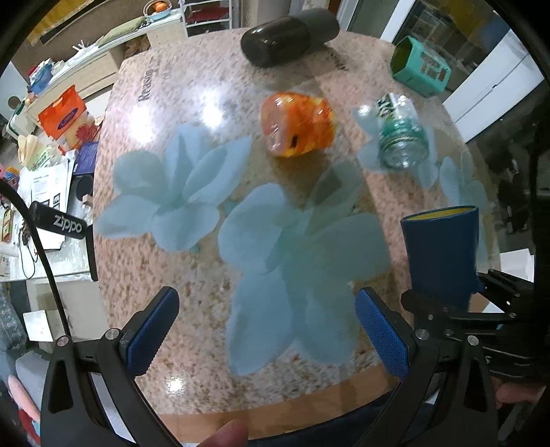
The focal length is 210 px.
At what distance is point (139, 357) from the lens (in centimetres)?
6.0

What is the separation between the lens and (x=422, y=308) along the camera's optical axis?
12.1 cm

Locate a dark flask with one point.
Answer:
(287, 31)

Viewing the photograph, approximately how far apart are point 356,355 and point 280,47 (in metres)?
0.394

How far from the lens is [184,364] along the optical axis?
169mm

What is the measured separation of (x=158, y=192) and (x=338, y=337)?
0.794 feet

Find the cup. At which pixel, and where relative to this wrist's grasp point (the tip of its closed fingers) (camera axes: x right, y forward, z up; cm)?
(439, 254), offset (12.3, -1.5, 1.6)

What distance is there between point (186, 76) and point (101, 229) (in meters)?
0.245

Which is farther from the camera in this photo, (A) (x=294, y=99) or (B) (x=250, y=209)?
(B) (x=250, y=209)

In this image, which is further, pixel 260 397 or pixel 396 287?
pixel 396 287

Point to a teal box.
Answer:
(421,67)

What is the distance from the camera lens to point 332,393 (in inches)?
6.85

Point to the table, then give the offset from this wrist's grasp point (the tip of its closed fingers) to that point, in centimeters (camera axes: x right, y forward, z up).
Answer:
[193, 295], offset (-7.3, 5.4, -2.9)

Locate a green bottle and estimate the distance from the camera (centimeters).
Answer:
[400, 136], 18.0 centimeters

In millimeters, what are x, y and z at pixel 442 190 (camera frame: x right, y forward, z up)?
(259, 236, 58)

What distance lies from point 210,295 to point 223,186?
0.108 metres

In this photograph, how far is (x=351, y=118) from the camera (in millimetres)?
241

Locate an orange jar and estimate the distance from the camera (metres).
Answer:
(297,125), 0.162 metres

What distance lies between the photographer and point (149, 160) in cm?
20.6

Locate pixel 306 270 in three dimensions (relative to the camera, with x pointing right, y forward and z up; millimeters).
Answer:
(35, 198, -40)

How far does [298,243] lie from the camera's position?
20.3 cm

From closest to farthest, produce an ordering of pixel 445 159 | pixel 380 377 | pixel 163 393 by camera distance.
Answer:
pixel 163 393 < pixel 380 377 < pixel 445 159

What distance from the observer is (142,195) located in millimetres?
198
